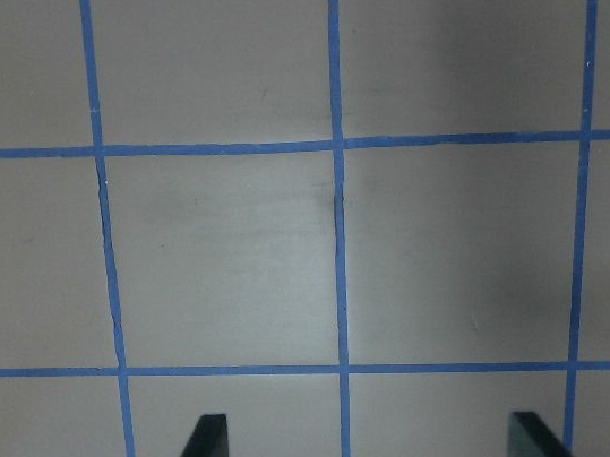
Measured from the camera, the spot at pixel 449,434 is 56.0 cm away.
The spot at pixel 170,101 sits 52.8 cm from the camera.
The camera depth at the spot at pixel 302,266 is 54.4 cm.
In camera coordinates, the spot at pixel 547,167 has a depth of 50.9 cm.
